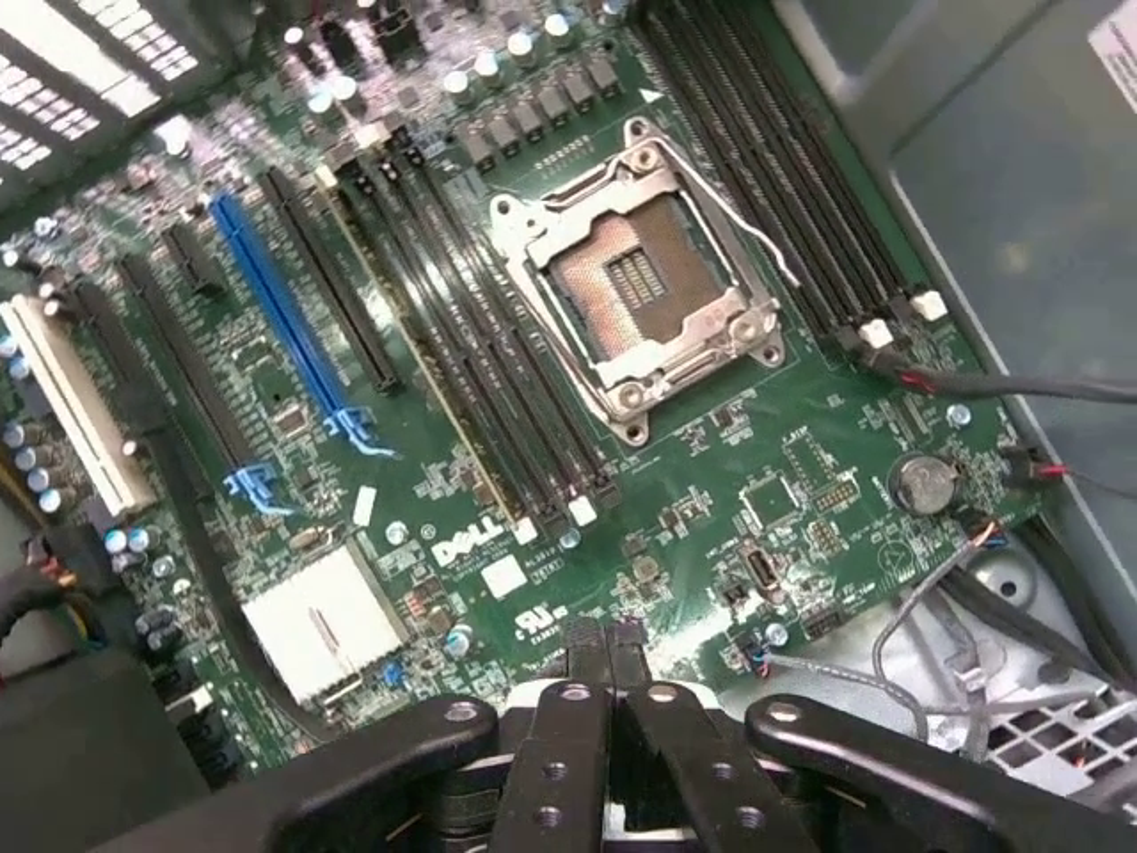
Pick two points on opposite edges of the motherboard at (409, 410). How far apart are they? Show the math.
Real size ~ 31.1 cm
Edge pixels: (118, 582), (853, 149)
Apparent size = sqrt((853 - 118)**2 + (582 - 149)**2) = 853 px
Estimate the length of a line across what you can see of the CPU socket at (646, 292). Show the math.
Real size ~ 8.4 cm
Edge pixels: (578, 176), (698, 379)
Apparent size = sqrt((698 - 578)**2 + (379 - 176)**2) = 236 px
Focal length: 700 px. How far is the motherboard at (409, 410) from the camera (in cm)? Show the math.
Distance from the camera = focal length * real size / apparent size = 700 * 31.1 / 853 = 25.5 cm
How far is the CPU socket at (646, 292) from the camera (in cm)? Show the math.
Distance from the camera = focal length * real size / apparent size = 700 * 8.4 / 236 = 24.9 cm
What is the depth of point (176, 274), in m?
0.258
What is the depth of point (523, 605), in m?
0.252
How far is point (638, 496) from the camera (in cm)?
25.2
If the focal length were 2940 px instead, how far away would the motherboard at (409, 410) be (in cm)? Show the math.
Distance from the camera = focal length * real size / apparent size = 2940 * 31.1 / 853 = 107.2 cm
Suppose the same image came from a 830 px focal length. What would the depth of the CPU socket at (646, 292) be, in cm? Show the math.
Distance from the camera = focal length * real size / apparent size = 830 * 8.4 / 236 = 29.5 cm
